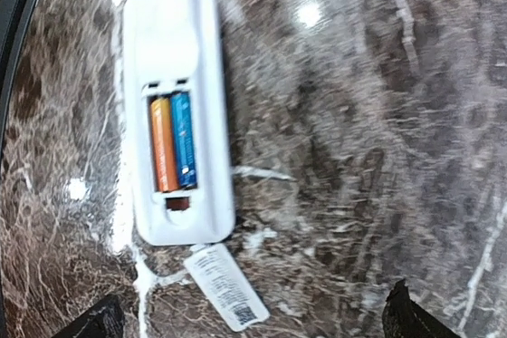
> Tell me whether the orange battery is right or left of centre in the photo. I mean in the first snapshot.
Left
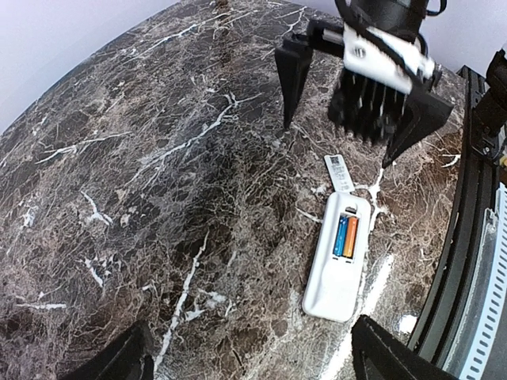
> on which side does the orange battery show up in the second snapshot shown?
Right
